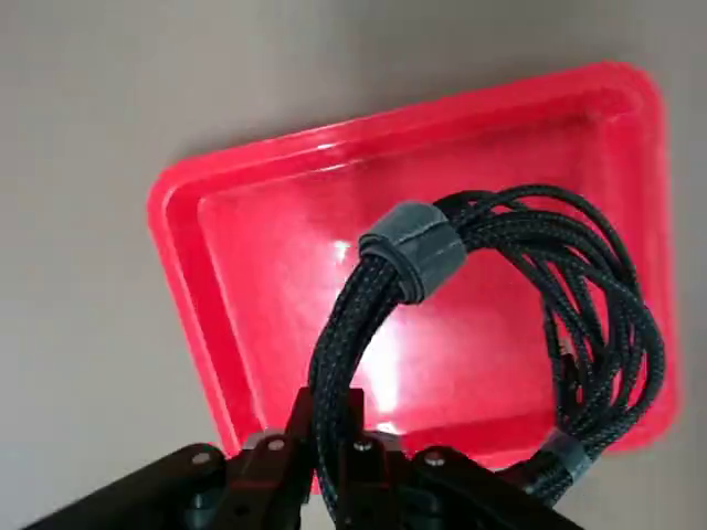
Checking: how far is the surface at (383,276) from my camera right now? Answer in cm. roughly 14.2 centimeters
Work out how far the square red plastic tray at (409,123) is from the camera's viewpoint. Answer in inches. roughly 10.2 inches
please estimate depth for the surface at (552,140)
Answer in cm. roughly 27.8 centimeters
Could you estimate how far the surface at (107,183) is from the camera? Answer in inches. roughly 11.9 inches
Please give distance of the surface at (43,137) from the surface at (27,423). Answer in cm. roughly 23.6 centimeters
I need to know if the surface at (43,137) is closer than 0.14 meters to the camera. no
